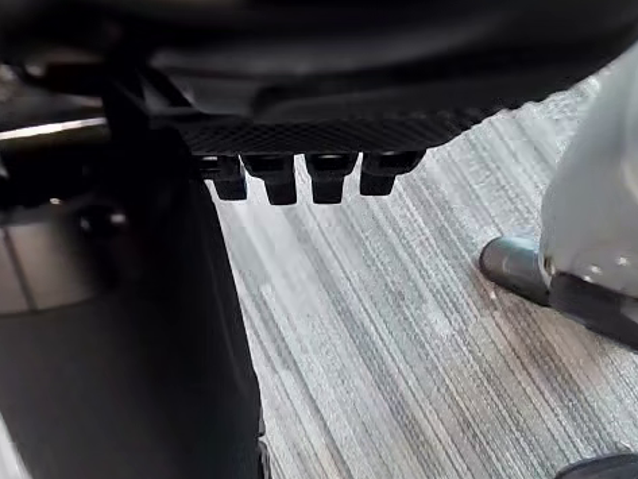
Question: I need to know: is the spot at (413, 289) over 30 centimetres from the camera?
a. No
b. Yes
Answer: b. Yes

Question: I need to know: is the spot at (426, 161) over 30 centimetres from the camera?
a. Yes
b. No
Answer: a. Yes

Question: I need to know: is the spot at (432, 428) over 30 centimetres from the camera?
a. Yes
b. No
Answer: a. Yes

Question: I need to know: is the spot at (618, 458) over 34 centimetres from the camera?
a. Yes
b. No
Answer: a. Yes

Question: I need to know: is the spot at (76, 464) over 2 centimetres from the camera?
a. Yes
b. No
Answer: a. Yes

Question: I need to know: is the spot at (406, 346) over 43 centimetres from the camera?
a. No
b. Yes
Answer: b. Yes

